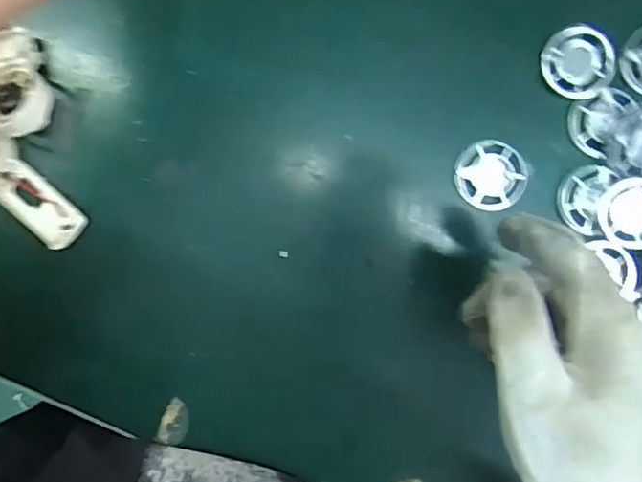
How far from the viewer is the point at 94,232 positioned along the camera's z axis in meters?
0.387

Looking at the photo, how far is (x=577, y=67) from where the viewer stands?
0.326 m

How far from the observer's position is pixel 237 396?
1.264 ft

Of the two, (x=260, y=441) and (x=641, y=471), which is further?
(x=260, y=441)

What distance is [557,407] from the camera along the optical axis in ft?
0.752

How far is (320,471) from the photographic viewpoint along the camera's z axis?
0.360 meters

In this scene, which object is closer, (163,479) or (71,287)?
(163,479)

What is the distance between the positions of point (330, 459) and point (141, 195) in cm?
21.9

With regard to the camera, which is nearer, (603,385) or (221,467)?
(603,385)

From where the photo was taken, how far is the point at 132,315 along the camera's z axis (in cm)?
38.8

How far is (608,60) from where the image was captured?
1.051ft

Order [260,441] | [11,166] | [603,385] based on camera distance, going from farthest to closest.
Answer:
[260,441], [11,166], [603,385]

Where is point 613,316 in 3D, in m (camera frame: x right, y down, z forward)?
(0.118, 0.030, 0.226)

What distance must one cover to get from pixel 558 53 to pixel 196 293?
0.914 feet

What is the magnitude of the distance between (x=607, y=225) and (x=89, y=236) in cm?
33.0

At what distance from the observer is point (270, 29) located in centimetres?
37.5

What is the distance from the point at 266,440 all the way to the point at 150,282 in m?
0.133

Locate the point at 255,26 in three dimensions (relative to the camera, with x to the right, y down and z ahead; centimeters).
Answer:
(-4.3, -14.3, 37.5)

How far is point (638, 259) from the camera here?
1.091 feet

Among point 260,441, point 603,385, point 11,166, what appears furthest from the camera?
point 260,441

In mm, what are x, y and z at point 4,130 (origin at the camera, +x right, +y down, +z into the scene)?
(-174, -61, 311)

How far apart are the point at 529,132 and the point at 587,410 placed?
172 millimetres

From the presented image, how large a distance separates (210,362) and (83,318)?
0.089 metres
